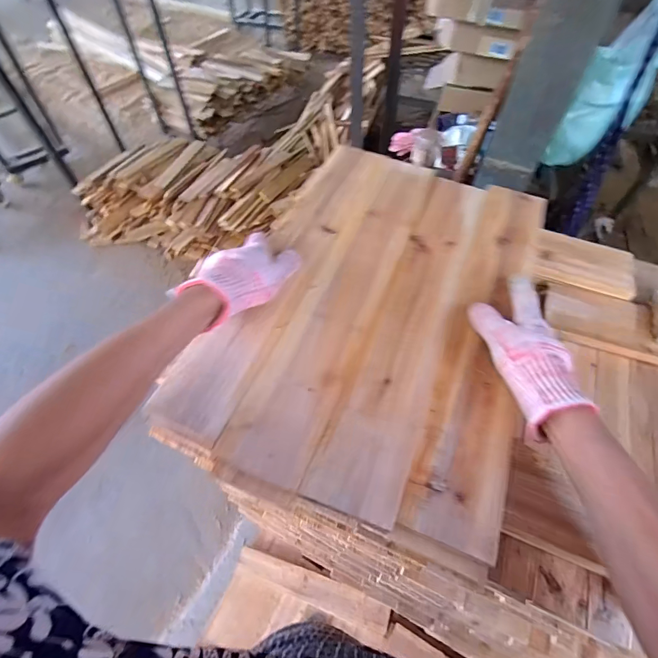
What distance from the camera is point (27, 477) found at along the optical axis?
0.238 meters

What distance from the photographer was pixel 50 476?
25.0 centimetres

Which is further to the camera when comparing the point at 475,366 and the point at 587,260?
the point at 587,260

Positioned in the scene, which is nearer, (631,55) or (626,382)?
(626,382)

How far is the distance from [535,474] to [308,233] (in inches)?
14.57

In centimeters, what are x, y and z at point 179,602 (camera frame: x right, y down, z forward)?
(-54.9, 100.7, 137.3)

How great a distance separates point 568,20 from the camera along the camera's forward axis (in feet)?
2.315

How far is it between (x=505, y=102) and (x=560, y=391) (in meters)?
0.798

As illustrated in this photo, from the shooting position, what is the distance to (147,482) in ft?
4.937

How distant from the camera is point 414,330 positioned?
0.410 meters

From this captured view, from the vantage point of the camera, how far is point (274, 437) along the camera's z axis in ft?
1.115

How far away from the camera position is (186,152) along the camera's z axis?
2.056 metres

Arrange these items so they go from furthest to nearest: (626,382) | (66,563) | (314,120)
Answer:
(314,120)
(66,563)
(626,382)

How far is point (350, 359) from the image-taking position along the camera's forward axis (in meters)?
0.385

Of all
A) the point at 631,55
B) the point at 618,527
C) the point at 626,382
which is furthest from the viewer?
the point at 631,55

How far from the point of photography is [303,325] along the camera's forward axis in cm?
41.1

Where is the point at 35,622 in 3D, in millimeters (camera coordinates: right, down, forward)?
(-152, 152, 194)

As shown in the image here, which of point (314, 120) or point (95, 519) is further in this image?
point (314, 120)

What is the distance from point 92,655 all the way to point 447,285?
42.8 centimetres

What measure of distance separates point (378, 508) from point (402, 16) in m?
1.571

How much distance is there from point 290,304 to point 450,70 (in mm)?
1250

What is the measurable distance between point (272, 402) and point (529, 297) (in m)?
0.294

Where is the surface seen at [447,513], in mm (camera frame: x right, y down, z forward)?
(99, 153, 310)
